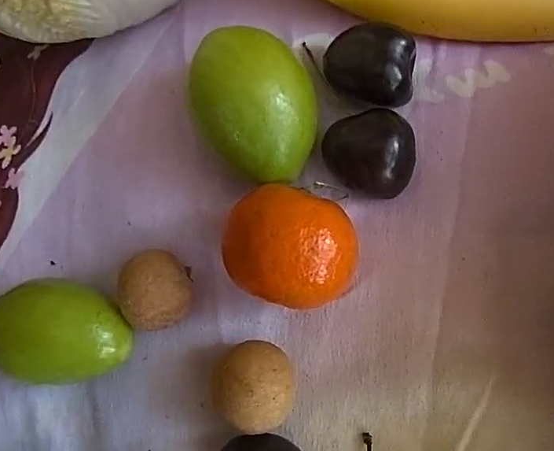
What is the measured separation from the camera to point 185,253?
0.157 metres

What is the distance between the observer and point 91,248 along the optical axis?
16.5cm

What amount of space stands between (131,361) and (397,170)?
10.5 centimetres

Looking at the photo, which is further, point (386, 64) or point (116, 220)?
point (116, 220)

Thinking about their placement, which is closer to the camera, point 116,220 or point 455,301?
point 455,301

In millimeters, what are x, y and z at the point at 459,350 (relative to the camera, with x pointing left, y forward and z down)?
(-55, 135, 36)

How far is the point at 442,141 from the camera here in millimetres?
152

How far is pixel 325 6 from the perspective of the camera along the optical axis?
0.555 feet

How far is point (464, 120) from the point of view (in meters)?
0.153

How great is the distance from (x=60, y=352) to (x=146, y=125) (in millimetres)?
85

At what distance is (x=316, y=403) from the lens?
13.9 centimetres

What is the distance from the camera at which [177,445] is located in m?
0.143

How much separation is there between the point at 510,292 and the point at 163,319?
10.6cm

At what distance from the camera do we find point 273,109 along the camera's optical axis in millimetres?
134

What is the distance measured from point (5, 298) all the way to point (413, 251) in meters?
0.133

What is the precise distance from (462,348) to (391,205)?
0.161 feet

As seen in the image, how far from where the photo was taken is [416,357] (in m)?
0.137

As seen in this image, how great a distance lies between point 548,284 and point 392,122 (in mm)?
69

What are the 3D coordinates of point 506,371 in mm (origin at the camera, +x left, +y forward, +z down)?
(-70, 130, 41)

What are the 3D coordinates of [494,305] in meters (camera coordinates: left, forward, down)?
(-0.067, 0.136, 0.022)
